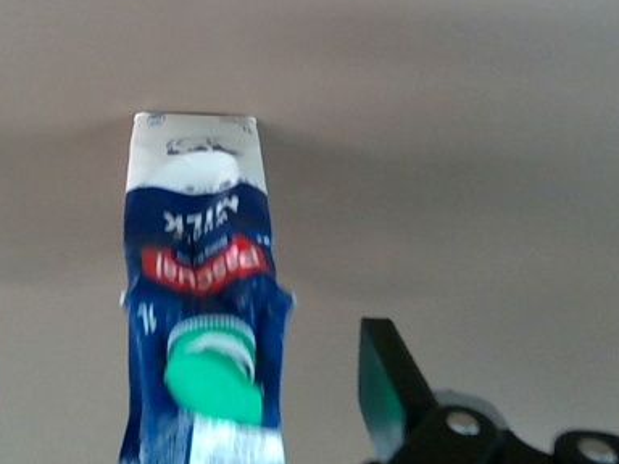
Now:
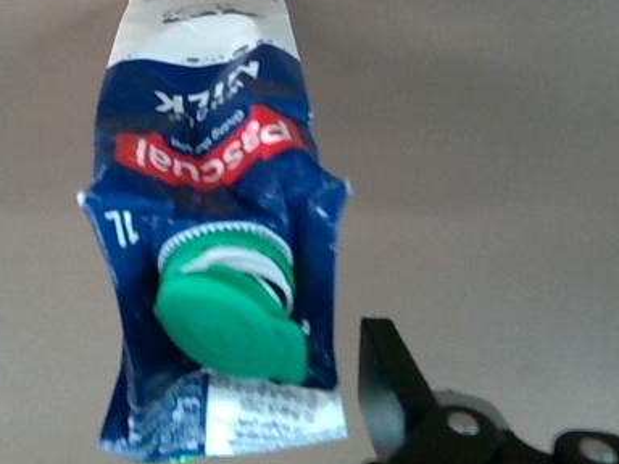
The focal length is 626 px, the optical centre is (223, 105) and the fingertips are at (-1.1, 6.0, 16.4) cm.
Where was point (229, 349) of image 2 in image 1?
[211, 404]
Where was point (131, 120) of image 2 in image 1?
[148, 238]
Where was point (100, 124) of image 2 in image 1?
[128, 241]
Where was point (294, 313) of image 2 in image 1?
[255, 381]
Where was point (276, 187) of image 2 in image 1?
[247, 297]
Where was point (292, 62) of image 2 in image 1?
[262, 197]
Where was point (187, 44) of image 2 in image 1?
[186, 175]
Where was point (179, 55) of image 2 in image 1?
[180, 184]
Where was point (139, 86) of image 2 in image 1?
[152, 208]
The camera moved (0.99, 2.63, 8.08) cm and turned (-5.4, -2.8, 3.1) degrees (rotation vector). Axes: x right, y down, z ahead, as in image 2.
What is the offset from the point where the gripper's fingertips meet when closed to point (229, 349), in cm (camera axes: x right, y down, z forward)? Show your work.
In image 1: (211, 404)
Lens distortion: small, but there's too little parallax to triangulate reliably
Depth ≈ 13.6 cm
Right of the camera = (x − centre x) × depth / focal length = (229 − 223) × 13.6 / 626 = 0.1 cm
Down from the camera = (y − centre y) × depth / focal length = (349 − 105) × 13.6 / 626 = 5.3 cm
From the fingertips = (right, down, depth) − fingertips = (0.1, 5.3, 13.6) − (-1.1, 6.0, 16.4) = (1.2, -0.7, -2.8) cm
Between the fingers? maybe
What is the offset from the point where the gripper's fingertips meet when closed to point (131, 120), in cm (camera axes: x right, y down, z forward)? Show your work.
In image 1: (148, 238)
Lens distortion: small
Without the rotation = (148, 238) rotated by (5.4, 2.8, -3.1) degrees = (185, 180)
Parallax in y = 180 − 120 = 60 px
Pixels from centre = 180 − 105 = 75 px
Depth = (focal length × move down − pixels from centre × move ahead) / parallax = (626 × 2.63 − 75 × 8.08) / 60 = (1646.38 − 606) / 60 = 1040.38 / 60 = 17.3 cm
Right of the camera = (x − centre x) × depth / focal length = (131 − 223) × 17.3 / 626 = -2.5 cm
Down from the camera = (y − centre y) × depth / focal length = (120 − 105) × 17.3 / 626 = 0.4 cm
From the fingertips = (right, down, depth) − fingertips = (-2.5, 0.4, 17.3) − (-1.1, 6.0, 16.4) = (-1.4, -5.6, 0.9) cm
Between the fingers? no
